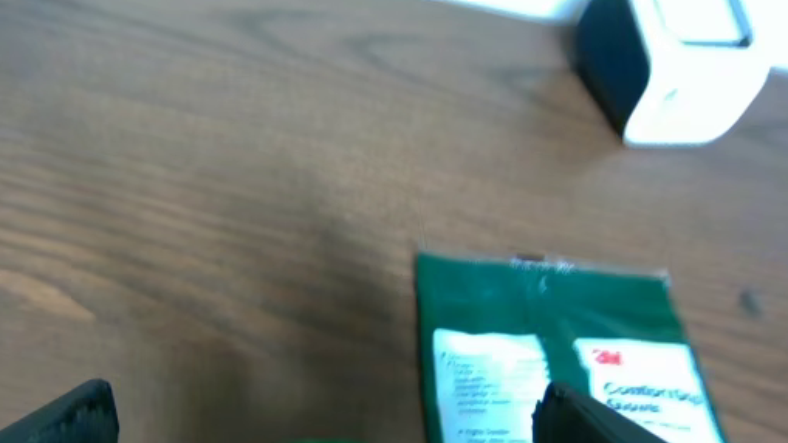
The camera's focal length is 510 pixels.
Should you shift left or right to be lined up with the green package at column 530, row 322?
Right

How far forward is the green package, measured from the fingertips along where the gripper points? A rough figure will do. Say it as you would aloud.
One hundred thirty millimetres

